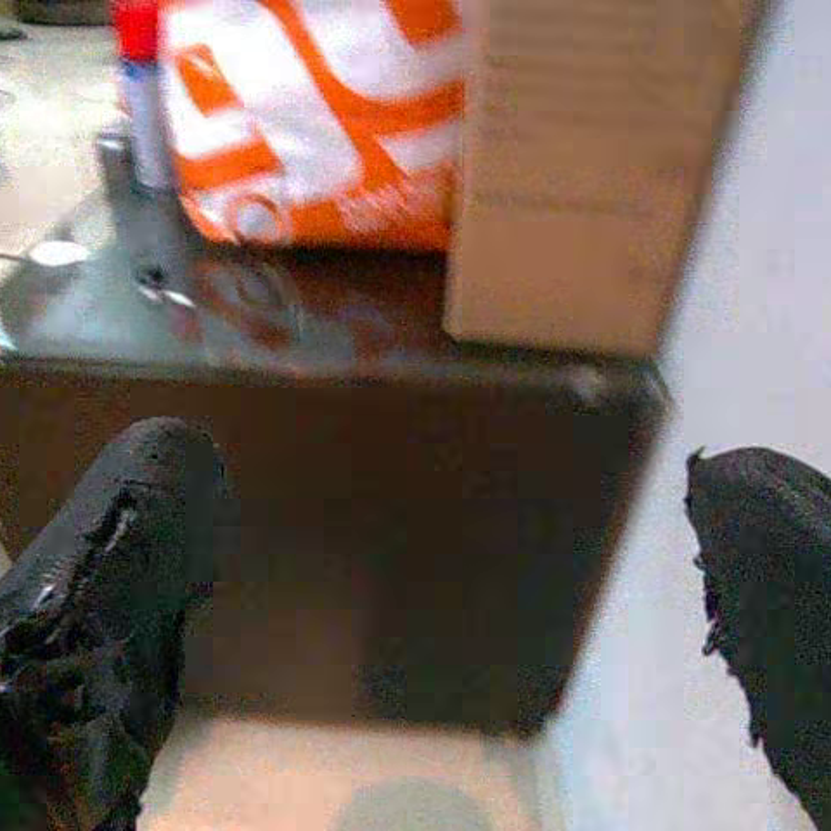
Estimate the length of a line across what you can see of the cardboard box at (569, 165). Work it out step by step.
Physical span ~ 16.7 cm
Endpoints: (464, 156), (709, 179)
Span in the image = sqrt((709 - 464)**2 + (179 - 156)**2) = 246 px
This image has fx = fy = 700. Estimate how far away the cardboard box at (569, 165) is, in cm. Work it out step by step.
Depth = focal length * physical span / span in the image = 700 * 16.7 / 246 = 47.5 cm
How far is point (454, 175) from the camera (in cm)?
62.8
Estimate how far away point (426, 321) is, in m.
0.58
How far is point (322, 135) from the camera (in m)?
0.60
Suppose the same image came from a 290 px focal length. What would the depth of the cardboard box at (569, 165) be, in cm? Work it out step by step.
Depth = focal length * physical span / span in the image = 290 * 16.7 / 246 = 19.7 cm
